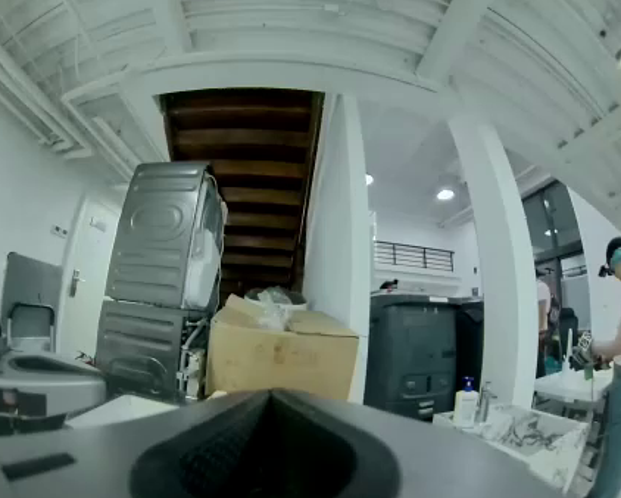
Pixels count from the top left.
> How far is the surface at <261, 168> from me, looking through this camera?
1.96 meters.
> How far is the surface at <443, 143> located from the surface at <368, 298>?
2.77 meters.
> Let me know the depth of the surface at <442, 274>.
4.60 meters.
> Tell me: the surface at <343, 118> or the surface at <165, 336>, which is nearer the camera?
The surface at <165, 336>.
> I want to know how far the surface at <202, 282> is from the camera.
1.08 meters.
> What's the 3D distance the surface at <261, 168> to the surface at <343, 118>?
0.86 meters.
